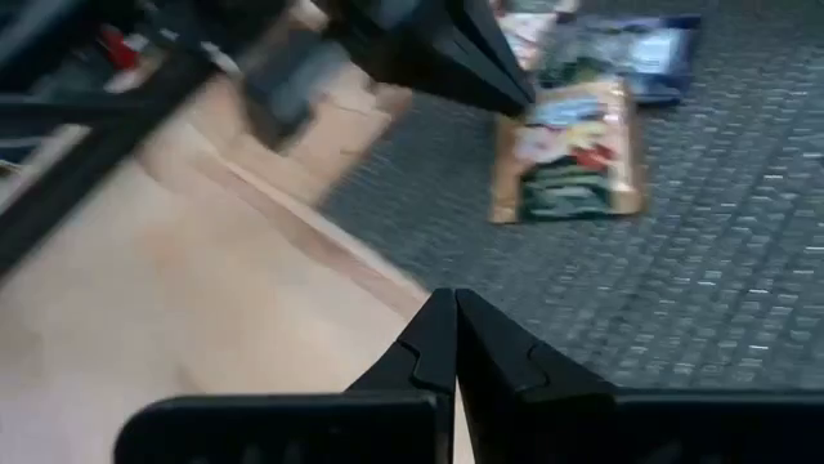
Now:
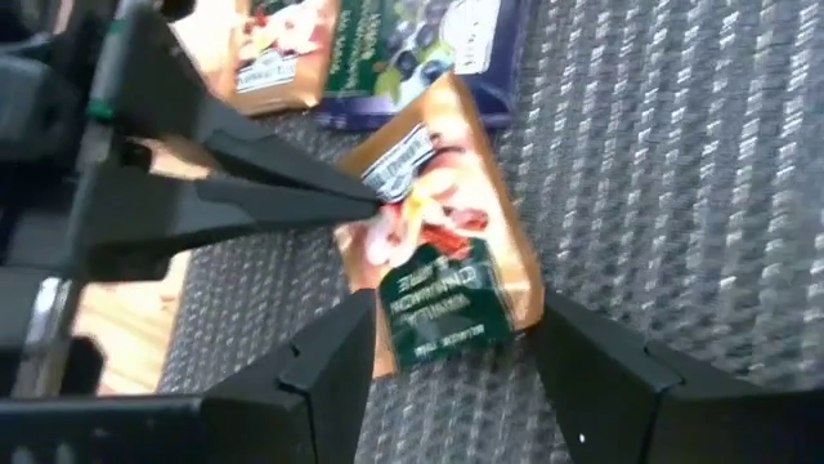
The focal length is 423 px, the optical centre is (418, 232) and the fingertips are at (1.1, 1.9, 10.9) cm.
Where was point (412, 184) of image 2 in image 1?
[574, 123]
